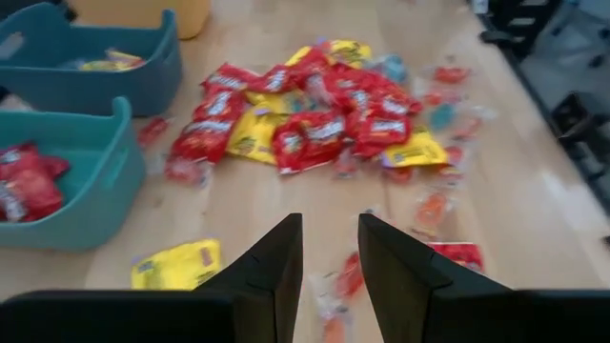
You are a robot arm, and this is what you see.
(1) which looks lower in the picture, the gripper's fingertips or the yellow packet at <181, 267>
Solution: The yellow packet at <181, 267> is lower in the picture.
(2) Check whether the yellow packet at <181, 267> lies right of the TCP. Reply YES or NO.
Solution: NO
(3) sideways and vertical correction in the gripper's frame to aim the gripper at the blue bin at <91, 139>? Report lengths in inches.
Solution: The sideways and vertical offset from the gripper's axis to the blue bin at <91, 139> is 9.9in to the left and 0.9in down.
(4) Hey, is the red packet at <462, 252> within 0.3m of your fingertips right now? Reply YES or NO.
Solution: YES
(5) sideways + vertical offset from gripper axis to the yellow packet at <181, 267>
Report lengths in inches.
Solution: To center the yellow packet at <181, 267> on the tool axis, the gripper moves 4.8in to the left and 4.5in down.
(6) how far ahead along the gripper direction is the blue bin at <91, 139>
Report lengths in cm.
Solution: The remaining forward travel before the fingers are even with the blue bin at <91, 139> is 23.6cm.
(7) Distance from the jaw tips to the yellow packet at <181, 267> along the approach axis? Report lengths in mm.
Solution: Depth-wise, along the approach, the yellow packet at <181, 267> lies in front of the fingers by 132mm.
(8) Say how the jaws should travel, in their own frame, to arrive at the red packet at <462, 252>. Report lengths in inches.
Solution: The fingertips will meet the red packet at <462, 252> after a gripper-frame move of 5.3in to the right, 4.4in down and 5.8in forward.
